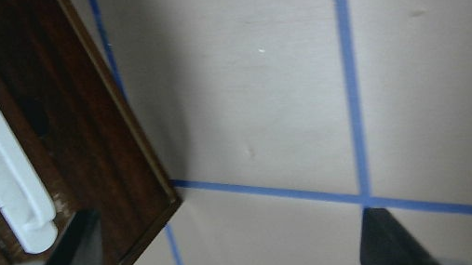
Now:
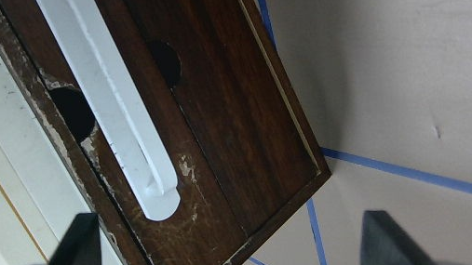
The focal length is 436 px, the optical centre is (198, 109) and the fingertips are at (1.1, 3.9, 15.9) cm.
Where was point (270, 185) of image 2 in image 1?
[133, 214]
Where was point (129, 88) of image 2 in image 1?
[8, 135]
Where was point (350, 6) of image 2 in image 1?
[179, 64]
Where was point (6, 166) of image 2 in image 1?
out of view
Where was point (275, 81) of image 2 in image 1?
[128, 127]
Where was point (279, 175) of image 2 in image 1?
[140, 205]
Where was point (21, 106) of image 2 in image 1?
out of view
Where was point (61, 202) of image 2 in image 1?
out of view
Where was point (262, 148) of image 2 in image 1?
[123, 183]
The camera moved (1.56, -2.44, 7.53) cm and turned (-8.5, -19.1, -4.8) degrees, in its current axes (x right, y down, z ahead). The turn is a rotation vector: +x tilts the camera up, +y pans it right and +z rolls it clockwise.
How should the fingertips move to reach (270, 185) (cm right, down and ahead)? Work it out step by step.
Match in image 1: (133, 214)
Lens distortion: small
With the camera's turn undone = (133, 214) rotated by (8.5, 19.1, 4.8) degrees = (274, 148)
Disparity in y = 148 − 185 = -37 px
Pixels from centre = 148 − 109 = 39 px
Depth = (focal length × move down − pixels from centre × move ahead) / disparity = (436 × (-2.44) − 39 × 7.53) / (-37) = (-1063.84 − 293.67) / (-37) = -1357.51 / (-37) = 36.7 cm
Right of the camera = (x − centre x) × depth / focal length = (270 − 198) × 36.7 / 436 = 6.1 cm
Down from the camera = (y − centre y) × depth / focal length = (185 − 109) × 36.7 / 436 = 6.4 cm
From the fingertips = (right, down, depth) − fingertips = (6.1, 6.4, 36.7) − (1.1, 3.9, 15.9) = (5.0, 2.5, 20.8) cm
Between the fingers? no
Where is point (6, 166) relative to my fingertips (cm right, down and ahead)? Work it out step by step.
Match in image 1: out of view, so can't triangulate
Depth by eye ≈ 26.7 cm
Right of the camera = (x − centre x) × depth / focal length = (6 − 198) × 26.7 / 436 = -11.8 cm
Down from the camera = (y − centre y) × depth / focal length = (166 − 109) × 26.7 / 436 = 3.5 cm
From the fingertips = (right, down, depth) − fingertips = (-11.8, 3.5, 26.7) − (1.1, 3.9, 15.9) = (-12.9, -0.4, 10.8) cm
Between the fingers? no
